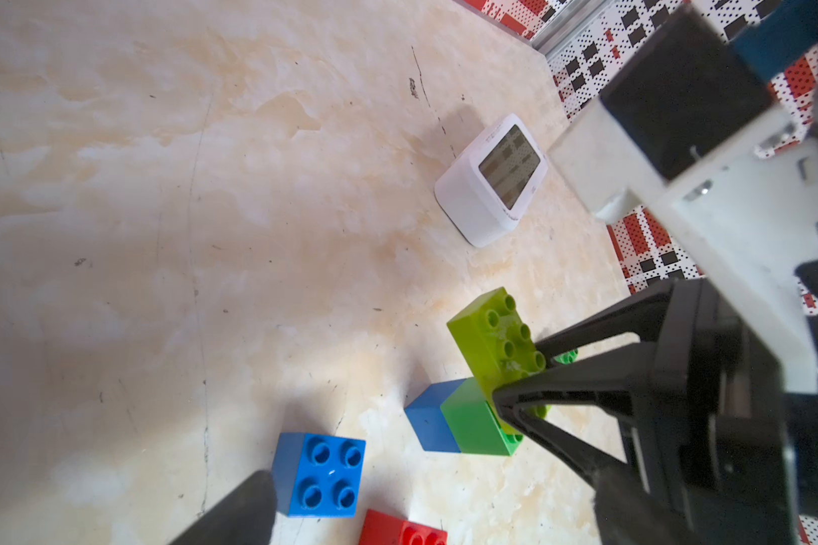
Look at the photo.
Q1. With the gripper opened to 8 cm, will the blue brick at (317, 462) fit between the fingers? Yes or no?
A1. Yes.

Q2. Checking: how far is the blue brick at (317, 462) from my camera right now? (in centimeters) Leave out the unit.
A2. 15.1

